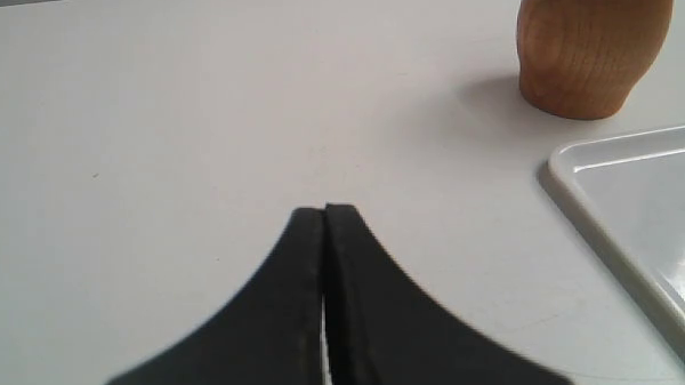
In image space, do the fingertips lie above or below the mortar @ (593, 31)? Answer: below
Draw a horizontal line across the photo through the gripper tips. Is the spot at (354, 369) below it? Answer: yes
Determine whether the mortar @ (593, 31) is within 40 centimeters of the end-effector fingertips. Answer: yes
